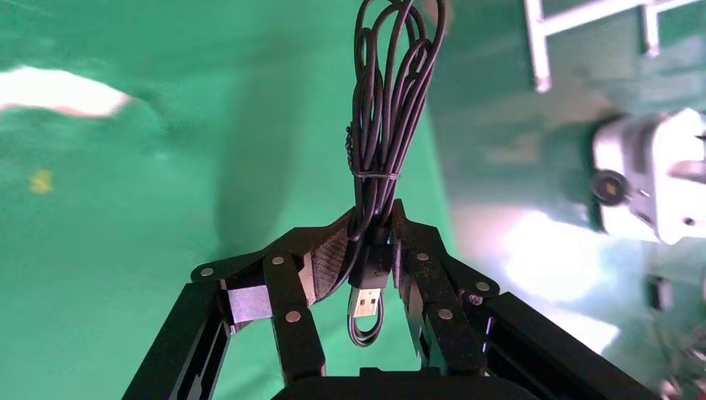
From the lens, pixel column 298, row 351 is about 7.7cm away.
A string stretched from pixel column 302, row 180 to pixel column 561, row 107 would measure 36.6cm.
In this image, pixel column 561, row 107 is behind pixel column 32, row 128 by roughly 23.3cm.
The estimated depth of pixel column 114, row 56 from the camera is 25.7cm.
